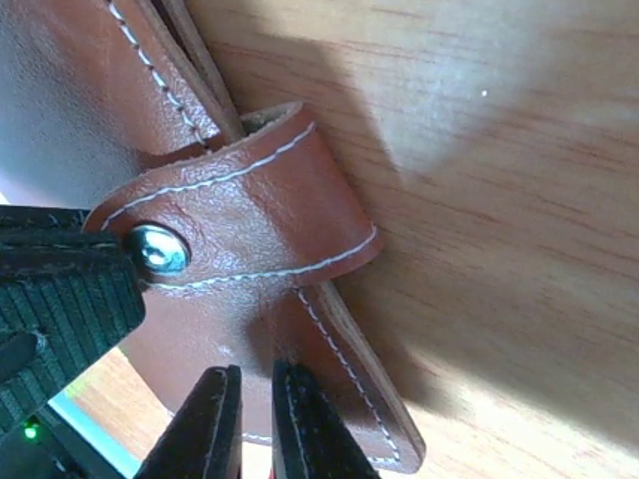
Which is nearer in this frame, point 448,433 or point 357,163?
point 357,163

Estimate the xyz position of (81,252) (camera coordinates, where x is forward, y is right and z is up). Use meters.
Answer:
(0.075, -0.032, -0.002)

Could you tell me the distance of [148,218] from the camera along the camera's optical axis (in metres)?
0.078

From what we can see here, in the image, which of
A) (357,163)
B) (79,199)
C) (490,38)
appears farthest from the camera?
(79,199)

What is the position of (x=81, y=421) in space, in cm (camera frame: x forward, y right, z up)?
(35.2, -14.5, -11.1)

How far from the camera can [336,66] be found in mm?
68

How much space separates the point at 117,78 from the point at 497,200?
48mm

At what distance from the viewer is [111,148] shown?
81 mm

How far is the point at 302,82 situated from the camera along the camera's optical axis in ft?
0.239

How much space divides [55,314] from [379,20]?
0.054 meters

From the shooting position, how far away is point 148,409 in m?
0.226

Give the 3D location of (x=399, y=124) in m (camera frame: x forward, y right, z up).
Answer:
(0.068, 0.009, 0.013)

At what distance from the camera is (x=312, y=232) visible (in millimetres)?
74

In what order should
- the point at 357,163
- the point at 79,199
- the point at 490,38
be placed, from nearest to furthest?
the point at 490,38 → the point at 357,163 → the point at 79,199

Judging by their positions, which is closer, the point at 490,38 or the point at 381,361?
the point at 490,38

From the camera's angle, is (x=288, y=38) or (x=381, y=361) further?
(x=381, y=361)

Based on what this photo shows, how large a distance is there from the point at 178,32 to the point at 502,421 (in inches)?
2.82

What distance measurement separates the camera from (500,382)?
8.5 centimetres

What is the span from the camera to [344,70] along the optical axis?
6.8 cm

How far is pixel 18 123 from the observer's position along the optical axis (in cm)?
9.1

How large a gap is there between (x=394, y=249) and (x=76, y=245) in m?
0.043

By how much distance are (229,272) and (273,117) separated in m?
0.022
